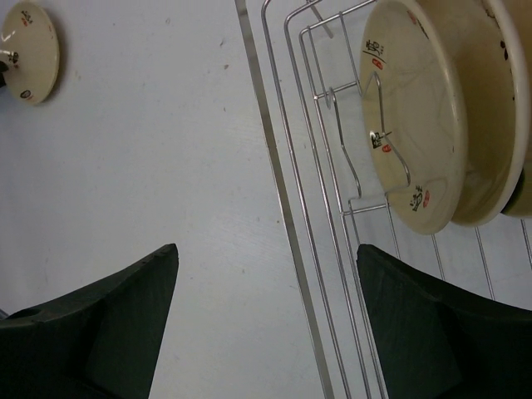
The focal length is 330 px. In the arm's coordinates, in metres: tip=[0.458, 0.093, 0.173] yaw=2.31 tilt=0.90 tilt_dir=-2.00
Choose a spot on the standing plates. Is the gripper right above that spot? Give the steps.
Standing plates: pixel (416, 125)
Spot straight below the gripper: (353, 219)
Offset right in the picture ≈ 0.057 m
Offset up in the picture ≈ 0.073 m
Picture right, in the arm's axes = (cos(yaw), sin(yaw)) = (cos(2.31), sin(2.31)) = (-0.674, 0.739)
Picture up, in the arm's axes = (-sin(yaw), cos(yaw)) = (-0.739, -0.674)
Move = offset right · picture right + offset up · picture up = 0.057 · (-0.674, 0.739) + 0.073 · (-0.739, -0.674) = (-0.092, -0.007) m
Target = tip + move = (0.458, 0.093) + (-0.092, -0.007) = (0.366, 0.086) m
Length of the move = √((-0.092)² + (-0.007)²) = 0.092 m
Lined up (within 0.02 m)? 0.092 ≥ 0.02, so no
